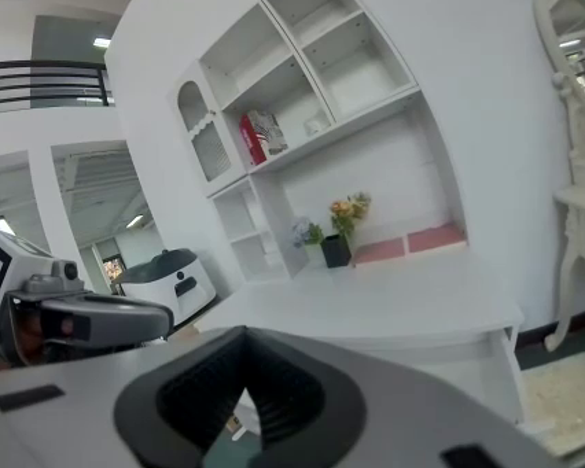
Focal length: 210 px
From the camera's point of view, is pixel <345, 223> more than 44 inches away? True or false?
False.
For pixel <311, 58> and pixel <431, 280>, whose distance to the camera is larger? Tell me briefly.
That would be pixel <311, 58>.
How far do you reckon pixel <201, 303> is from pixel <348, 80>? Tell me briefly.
It comes to 57.0 inches.
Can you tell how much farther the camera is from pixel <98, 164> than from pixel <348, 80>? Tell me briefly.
Something like 35.7 inches.
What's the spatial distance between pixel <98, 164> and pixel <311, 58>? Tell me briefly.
100.0 inches or so.
